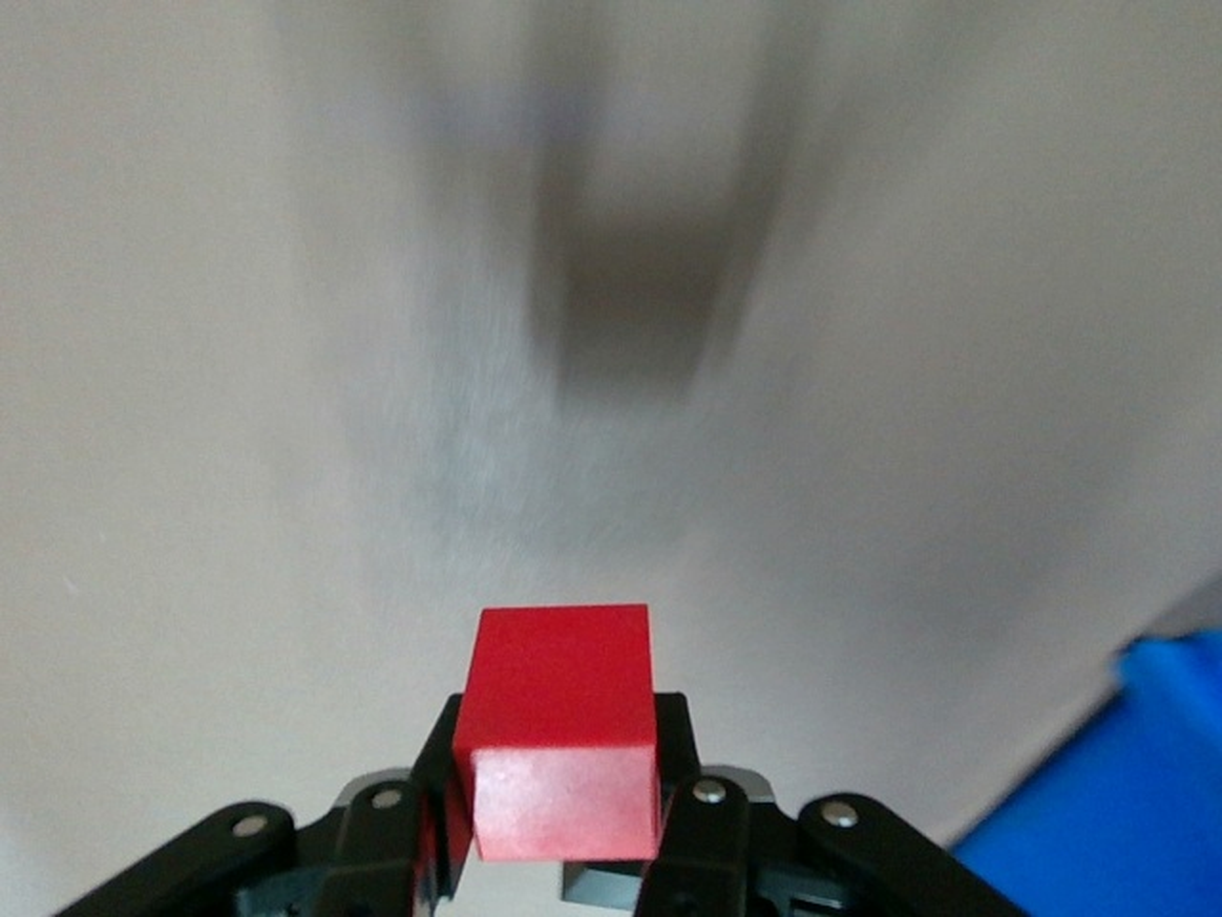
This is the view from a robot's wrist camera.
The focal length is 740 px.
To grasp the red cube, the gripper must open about 3.7 centimetres.
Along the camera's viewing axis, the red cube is 13.9 centimetres out.
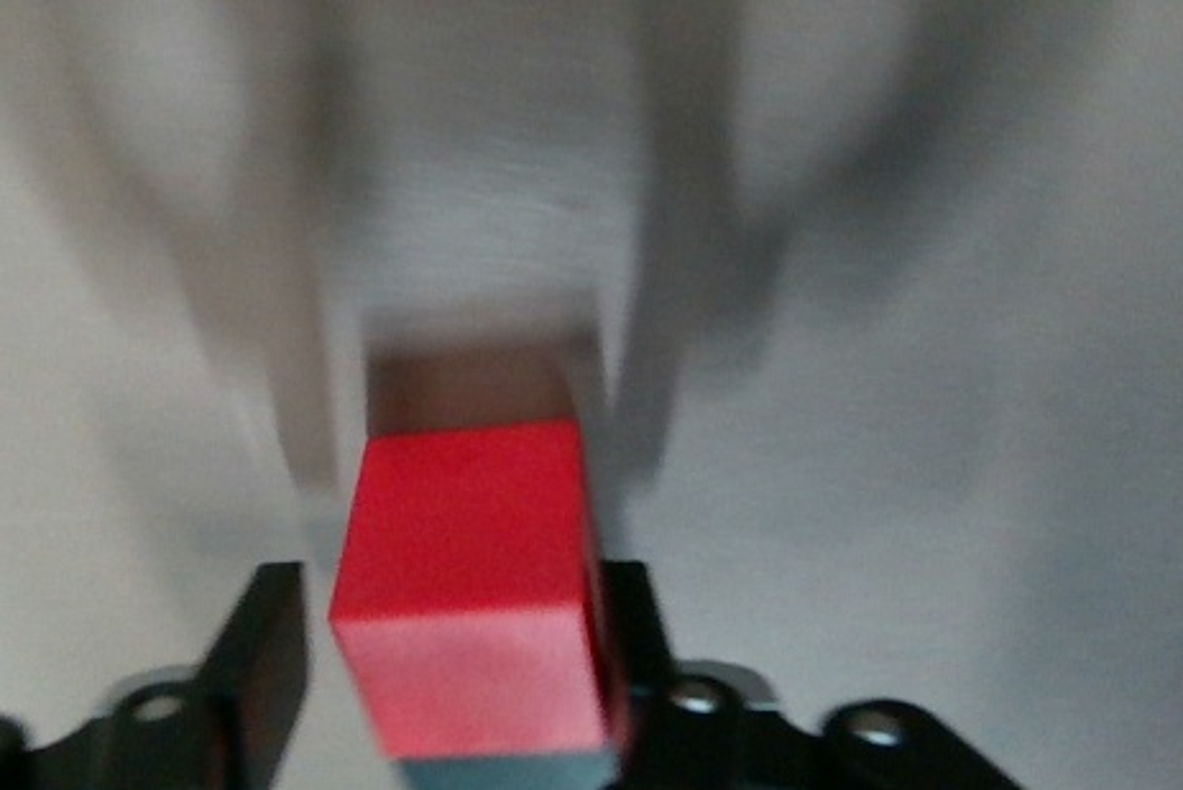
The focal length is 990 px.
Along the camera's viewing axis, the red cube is 13.5 centimetres out.
